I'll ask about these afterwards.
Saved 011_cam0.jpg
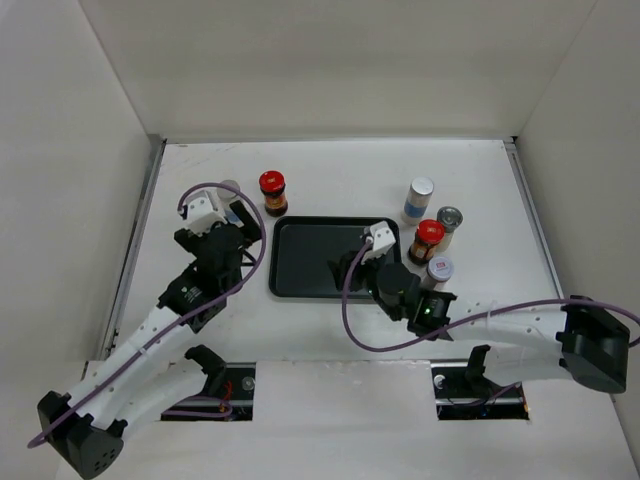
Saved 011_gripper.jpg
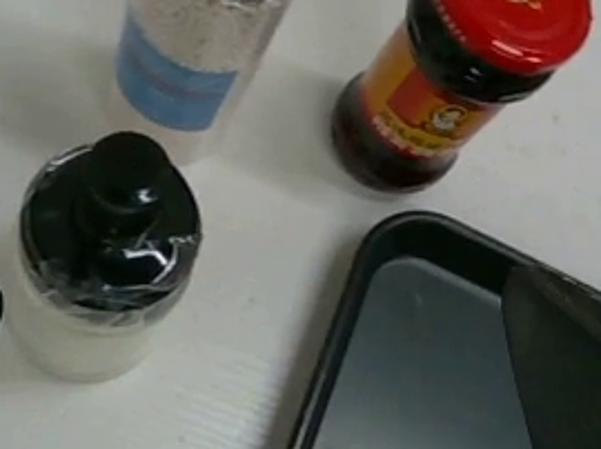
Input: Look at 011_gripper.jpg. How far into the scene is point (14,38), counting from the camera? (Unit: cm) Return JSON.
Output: {"result_cm": 40.7}
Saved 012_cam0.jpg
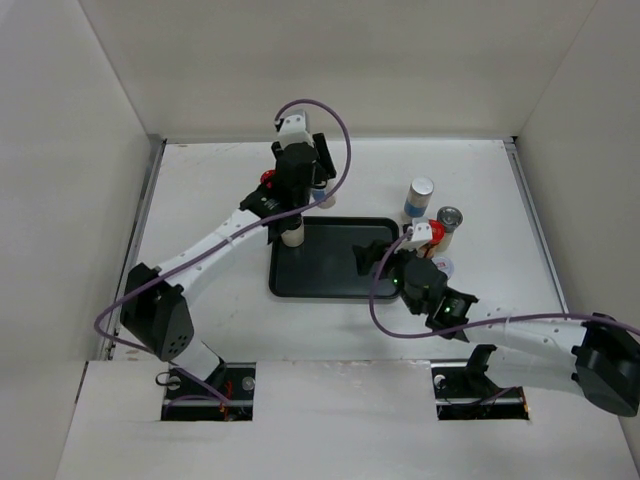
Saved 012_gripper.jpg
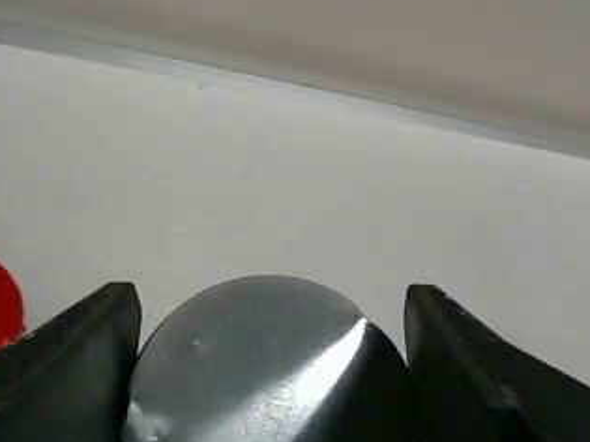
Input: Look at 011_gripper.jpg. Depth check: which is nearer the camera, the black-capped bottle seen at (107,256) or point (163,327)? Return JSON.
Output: {"result": "black-capped bottle seen at (107,256)"}
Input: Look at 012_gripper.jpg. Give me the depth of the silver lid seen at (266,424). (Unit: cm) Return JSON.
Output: {"result_cm": 12.8}
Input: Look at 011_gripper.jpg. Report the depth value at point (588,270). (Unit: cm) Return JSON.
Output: {"result_cm": 46.0}
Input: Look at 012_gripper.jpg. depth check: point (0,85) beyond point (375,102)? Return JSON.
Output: {"result": false}
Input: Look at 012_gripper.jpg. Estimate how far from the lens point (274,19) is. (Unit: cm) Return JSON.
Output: {"result_cm": 55.7}
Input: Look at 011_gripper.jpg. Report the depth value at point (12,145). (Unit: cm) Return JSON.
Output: {"result_cm": 38.8}
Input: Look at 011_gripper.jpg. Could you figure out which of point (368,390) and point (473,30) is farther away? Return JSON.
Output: {"result": "point (368,390)"}
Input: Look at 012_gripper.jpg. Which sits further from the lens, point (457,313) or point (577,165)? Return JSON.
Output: {"result": "point (577,165)"}
